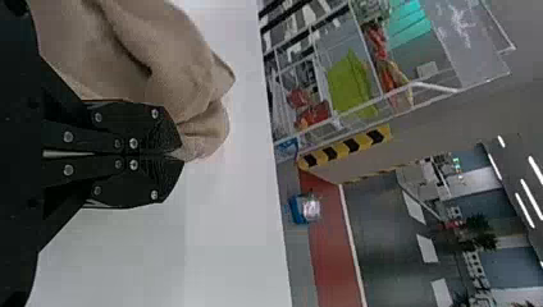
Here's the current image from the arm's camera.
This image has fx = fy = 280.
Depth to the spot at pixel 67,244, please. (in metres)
0.239 metres
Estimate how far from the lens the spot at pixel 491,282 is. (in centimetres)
1103.7 centimetres
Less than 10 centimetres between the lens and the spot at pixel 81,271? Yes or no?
no
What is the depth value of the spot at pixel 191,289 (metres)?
0.315 metres
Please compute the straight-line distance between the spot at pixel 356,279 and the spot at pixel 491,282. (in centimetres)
1216.6 centimetres
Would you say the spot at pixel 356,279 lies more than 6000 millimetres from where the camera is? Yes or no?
no
